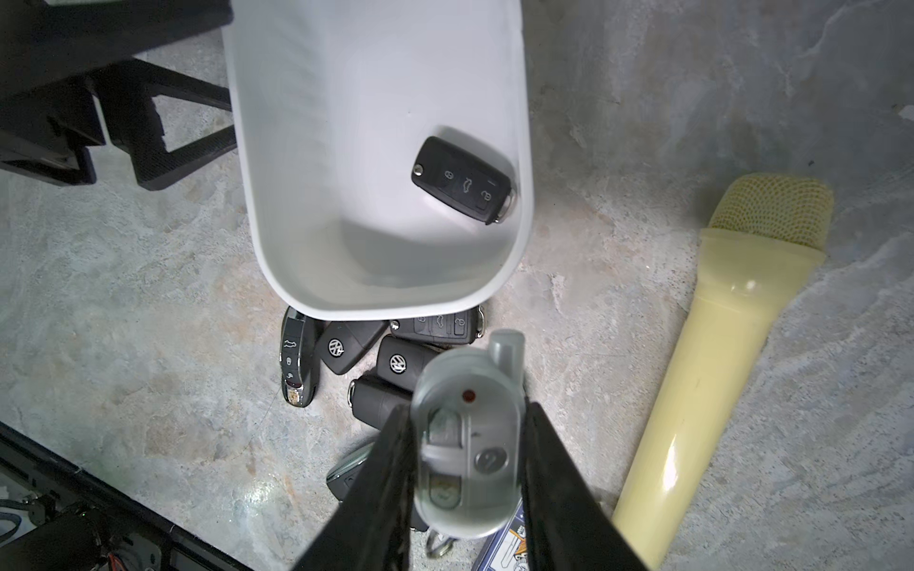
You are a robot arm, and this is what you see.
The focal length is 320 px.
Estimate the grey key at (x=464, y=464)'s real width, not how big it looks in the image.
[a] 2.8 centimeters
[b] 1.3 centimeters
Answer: [a] 2.8 centimeters
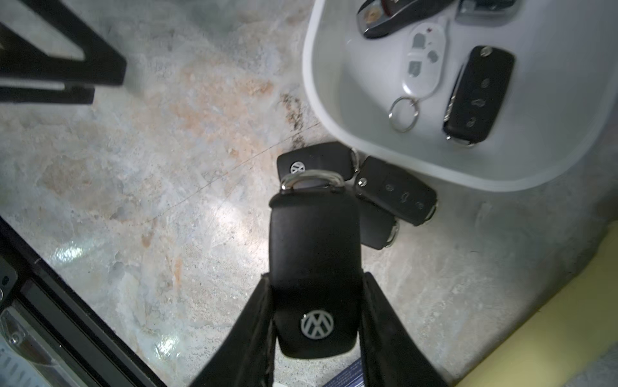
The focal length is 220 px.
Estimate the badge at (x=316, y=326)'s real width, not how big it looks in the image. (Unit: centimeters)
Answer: 1.2 centimeters
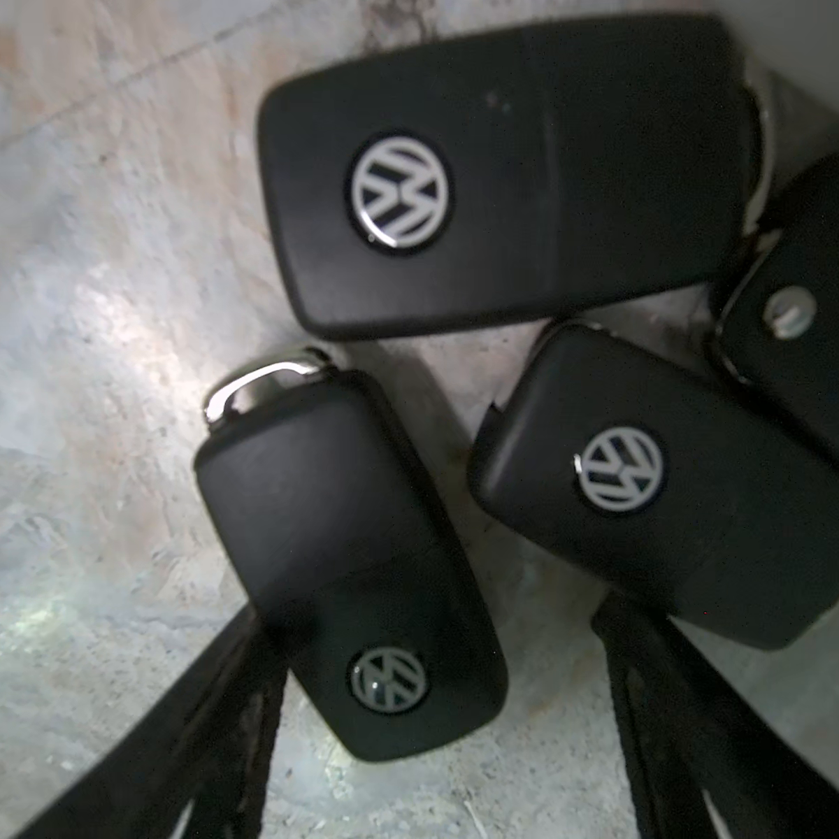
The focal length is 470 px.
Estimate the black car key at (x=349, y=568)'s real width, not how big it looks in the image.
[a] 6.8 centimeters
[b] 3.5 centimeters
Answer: [b] 3.5 centimeters
